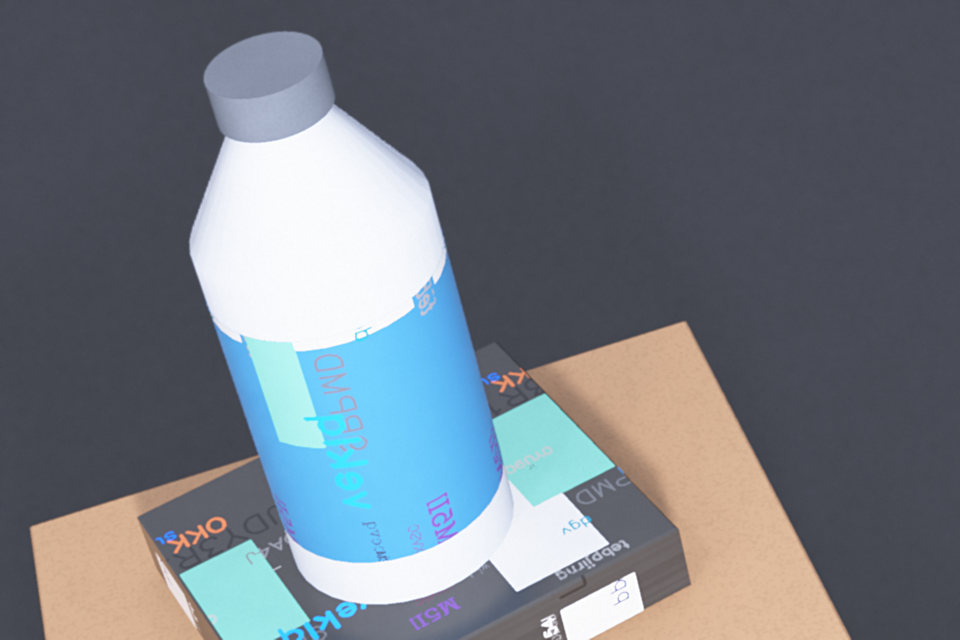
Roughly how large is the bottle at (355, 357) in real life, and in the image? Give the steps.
True size ≈ 15.9 cm
Edge pixels: (249, 38), (433, 592)
Apparent size = √((433 − 249)² + (592 − 38)²) = 584 px
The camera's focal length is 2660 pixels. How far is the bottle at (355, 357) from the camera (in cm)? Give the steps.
Distance = focal length × true size ÷ apparent size = 2660 × 15.9 ÷ 584 = 72.4 cm
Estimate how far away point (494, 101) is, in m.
1.269
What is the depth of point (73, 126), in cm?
133.4
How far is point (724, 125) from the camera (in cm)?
121.1
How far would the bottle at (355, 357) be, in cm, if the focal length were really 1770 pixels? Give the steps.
Distance = focal length × true size ÷ apparent size = 1770 × 15.9 ÷ 584 = 48.2 cm
